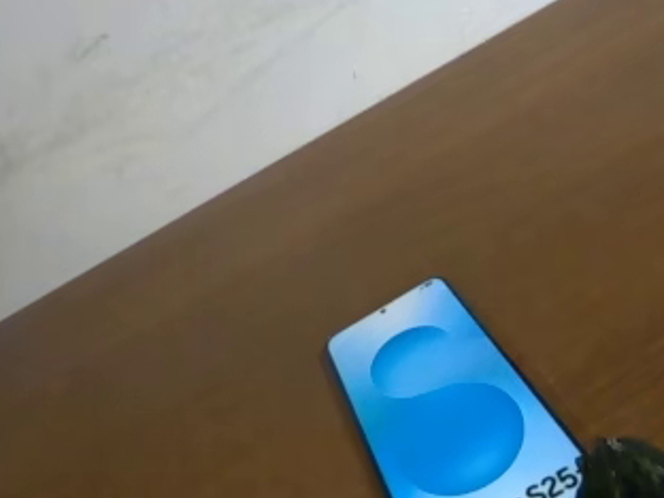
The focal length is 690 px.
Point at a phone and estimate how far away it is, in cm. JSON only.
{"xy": [477, 454], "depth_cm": 28.2}
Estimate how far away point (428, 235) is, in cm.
42.6
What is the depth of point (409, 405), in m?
0.322
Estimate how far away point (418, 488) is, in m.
0.283
